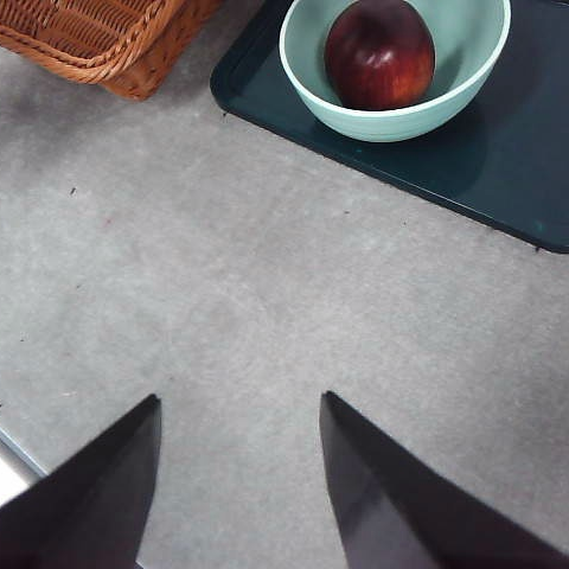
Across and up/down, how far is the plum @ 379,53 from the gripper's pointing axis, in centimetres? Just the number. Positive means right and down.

[7.5, -8.2]

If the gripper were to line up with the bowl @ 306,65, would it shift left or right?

right

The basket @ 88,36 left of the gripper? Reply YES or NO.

YES

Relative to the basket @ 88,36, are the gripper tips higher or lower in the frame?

lower

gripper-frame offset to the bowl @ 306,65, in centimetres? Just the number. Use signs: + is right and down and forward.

[4.0, -7.7, 24.1]

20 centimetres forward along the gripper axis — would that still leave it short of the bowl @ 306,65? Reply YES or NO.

YES

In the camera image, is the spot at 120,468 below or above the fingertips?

below

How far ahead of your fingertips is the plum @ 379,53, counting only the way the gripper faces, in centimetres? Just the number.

20.6

